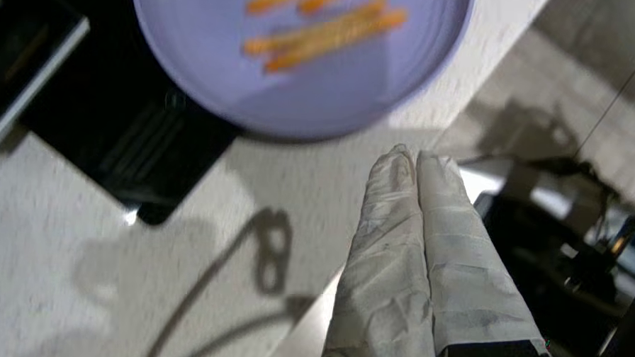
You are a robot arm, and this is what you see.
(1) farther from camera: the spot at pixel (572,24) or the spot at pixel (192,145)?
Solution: The spot at pixel (572,24)
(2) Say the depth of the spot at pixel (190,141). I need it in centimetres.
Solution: About 29.7 centimeters
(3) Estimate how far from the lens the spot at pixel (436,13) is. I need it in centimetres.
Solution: About 28.9 centimeters
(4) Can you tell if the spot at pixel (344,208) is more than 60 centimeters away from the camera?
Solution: No
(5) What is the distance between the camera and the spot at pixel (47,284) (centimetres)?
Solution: About 29.3 centimeters
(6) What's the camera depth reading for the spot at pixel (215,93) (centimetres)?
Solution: About 28.5 centimeters
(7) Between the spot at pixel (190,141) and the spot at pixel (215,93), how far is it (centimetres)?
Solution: About 3.5 centimeters
